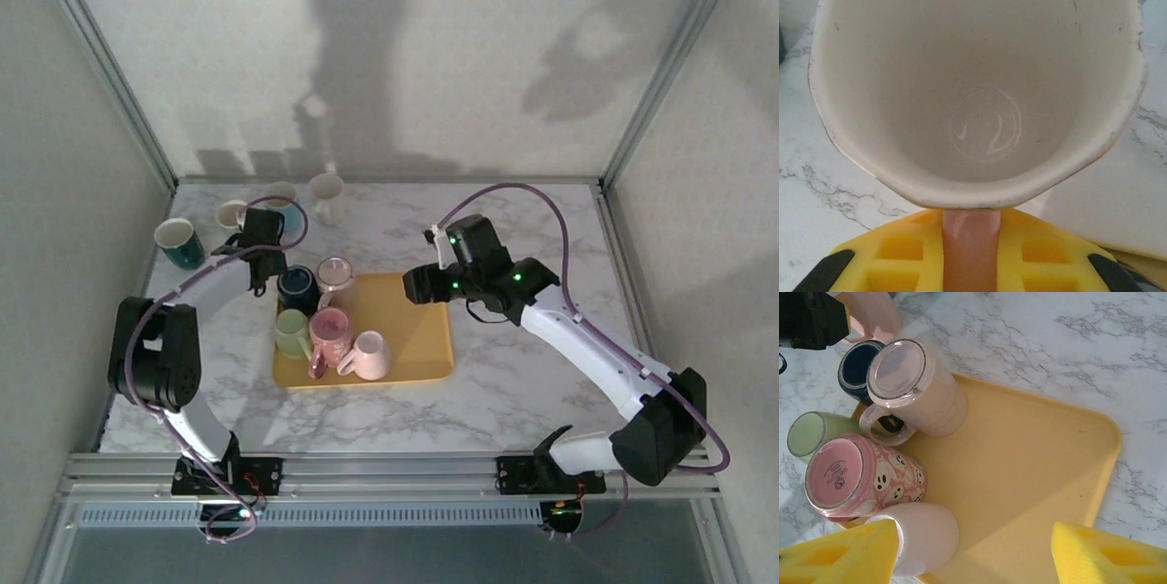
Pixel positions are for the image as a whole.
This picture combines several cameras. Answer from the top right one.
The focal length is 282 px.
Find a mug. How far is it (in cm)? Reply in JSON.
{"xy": [976, 85], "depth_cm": 13.5}
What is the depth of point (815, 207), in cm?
18.6
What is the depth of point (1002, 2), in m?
0.093
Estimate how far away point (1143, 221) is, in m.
0.166
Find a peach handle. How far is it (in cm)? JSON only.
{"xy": [969, 251], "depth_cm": 7.5}
